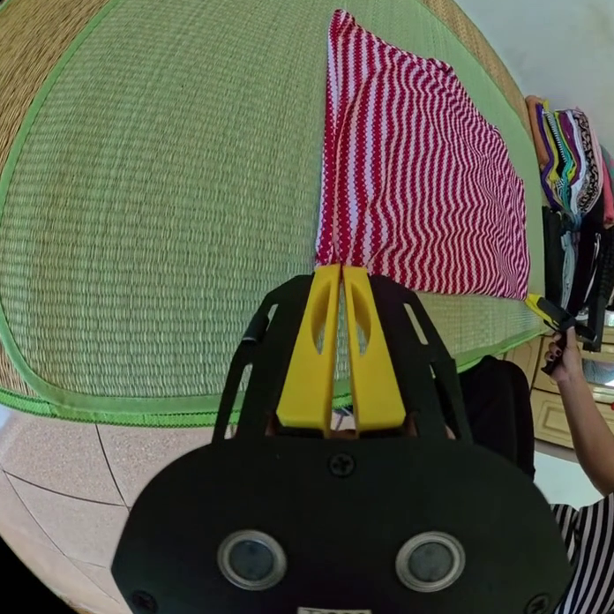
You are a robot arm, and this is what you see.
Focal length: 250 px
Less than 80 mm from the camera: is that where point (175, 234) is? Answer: no
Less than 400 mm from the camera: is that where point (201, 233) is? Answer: yes
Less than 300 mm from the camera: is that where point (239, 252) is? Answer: yes
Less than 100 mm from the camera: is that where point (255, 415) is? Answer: yes
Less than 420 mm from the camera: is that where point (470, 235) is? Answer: yes
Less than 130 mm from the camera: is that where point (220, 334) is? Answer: no
